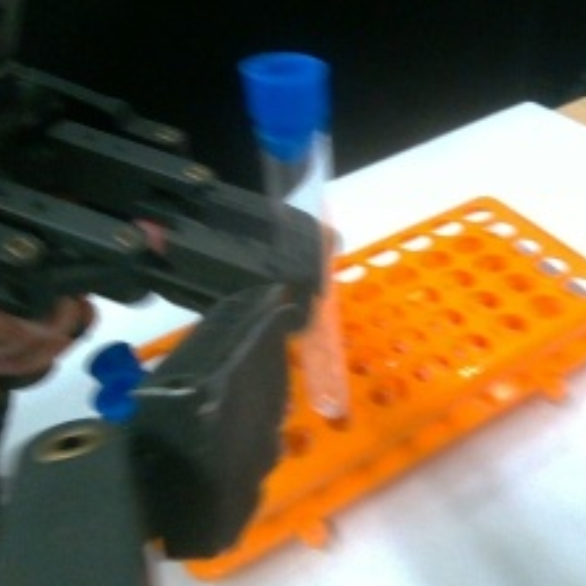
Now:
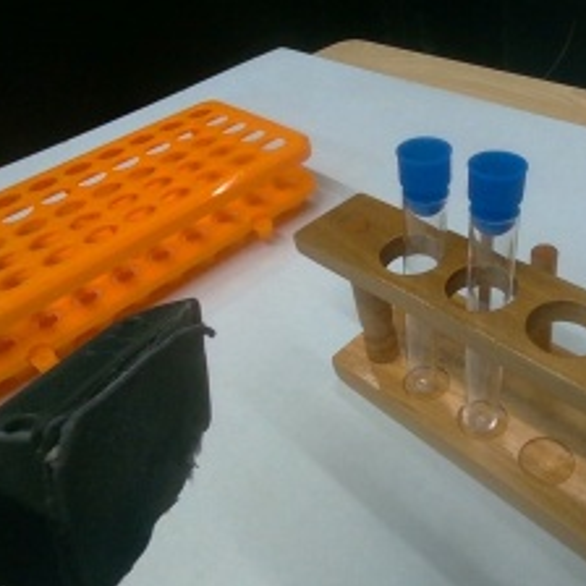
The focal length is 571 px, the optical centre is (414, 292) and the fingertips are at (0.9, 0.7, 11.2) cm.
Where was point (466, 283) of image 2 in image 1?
out of view
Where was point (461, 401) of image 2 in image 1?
out of view
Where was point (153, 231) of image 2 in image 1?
[448, 396]
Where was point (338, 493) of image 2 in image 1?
out of view
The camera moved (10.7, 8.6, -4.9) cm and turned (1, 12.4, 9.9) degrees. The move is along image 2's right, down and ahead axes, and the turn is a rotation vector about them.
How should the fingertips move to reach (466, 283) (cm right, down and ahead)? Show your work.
Same point in image 1: out of view, so can't triangulate
Depth ≈ 17.7 cm
Right of the camera = (x - centre x) · depth / focal length = (466 - 414) · 17.7 / 571 = 1.6 cm
Down from the camera = (y - centre y) · depth / focal length = (283 - 292) · 17.7 / 571 = -0.3 cm
From the fingertips = (right, down, depth) - fingertips = (1.6, -0.3, 17.7) - (0.9, 0.7, 11.2) = (0.7, -1.0, 6.5) cm
Between the fingers? no
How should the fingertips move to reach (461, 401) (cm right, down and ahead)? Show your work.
Same point in image 1: out of view, so can't triangulate
Depth ≈ 23.2 cm
Right of the camera = (x - centre x) · depth / focal length = (461 - 414) · 23.2 / 571 = 1.9 cm
Down from the camera = (y - centre y) · depth / focal length = (401 - 292) · 23.2 / 571 = 4.4 cm
From the fingertips = (right, down, depth) - fingertips = (1.9, 4.4, 23.2) - (0.9, 0.7, 11.2) = (1.0, 3.7, 12.0) cm
Between the fingers? no
